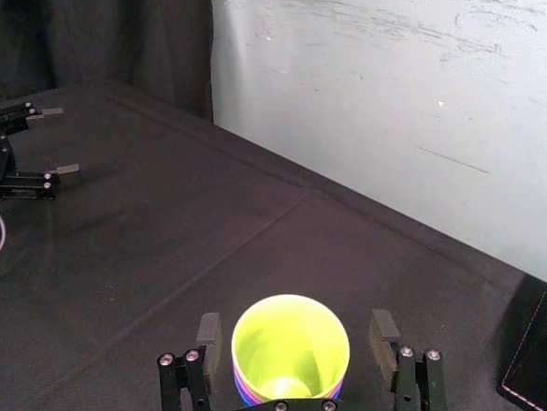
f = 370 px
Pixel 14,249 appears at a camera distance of 0.39 m.
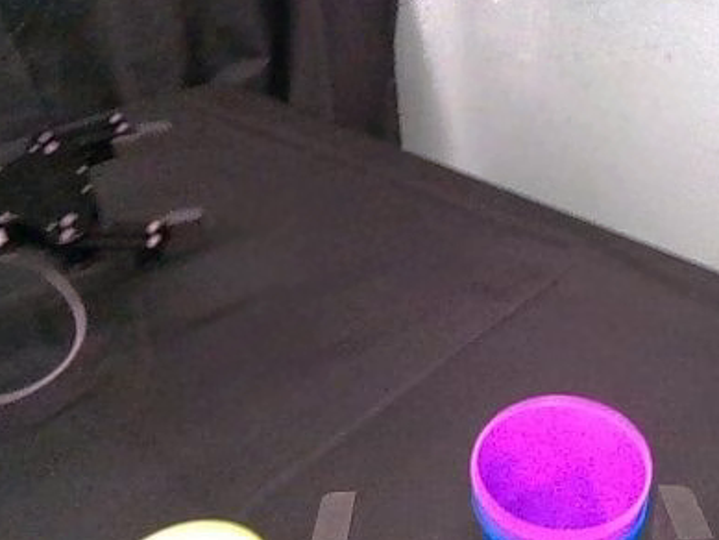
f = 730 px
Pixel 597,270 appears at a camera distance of 0.50 m.
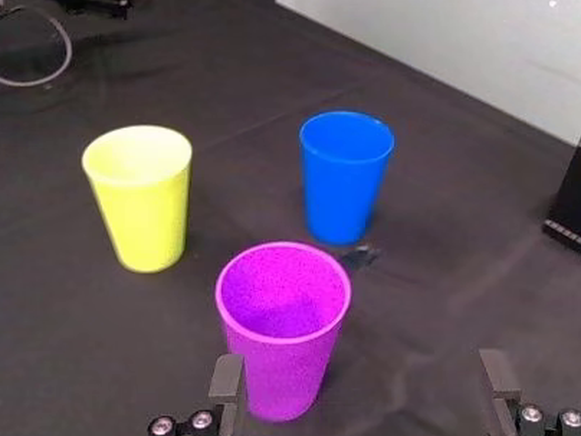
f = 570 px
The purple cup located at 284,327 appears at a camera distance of 0.33 m.
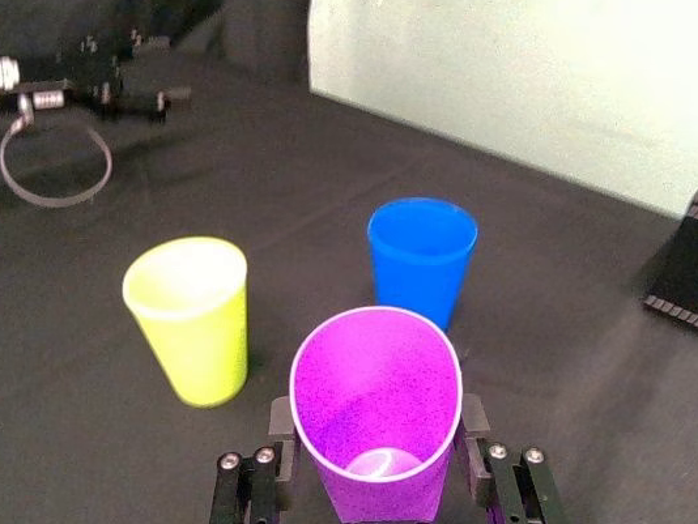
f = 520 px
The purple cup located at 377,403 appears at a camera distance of 0.20 m.
